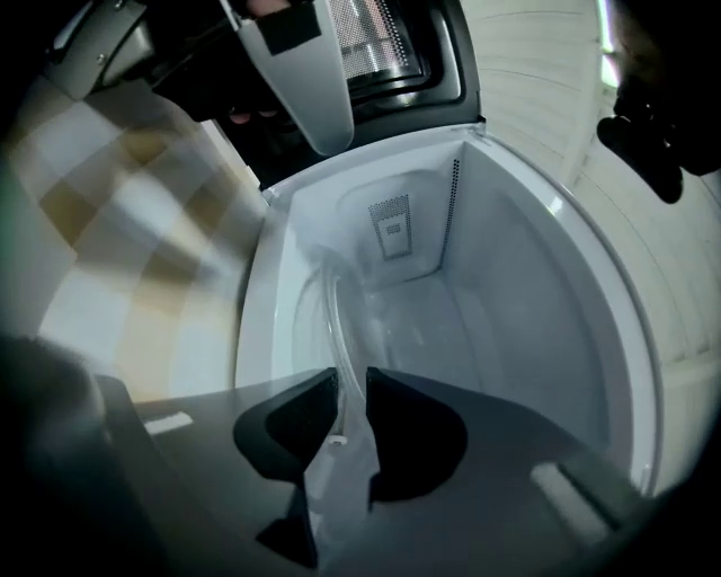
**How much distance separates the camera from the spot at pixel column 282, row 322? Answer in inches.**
3.9 in.

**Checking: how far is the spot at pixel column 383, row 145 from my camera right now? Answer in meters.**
0.126 m, roughly.

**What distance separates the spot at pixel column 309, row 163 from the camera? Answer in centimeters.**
Maybe 13.6 cm.

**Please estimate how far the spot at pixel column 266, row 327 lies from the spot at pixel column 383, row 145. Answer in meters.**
That's roughly 0.172 m.

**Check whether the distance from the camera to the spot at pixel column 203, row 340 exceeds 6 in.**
no

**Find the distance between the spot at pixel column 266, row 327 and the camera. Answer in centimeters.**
9.2 cm.

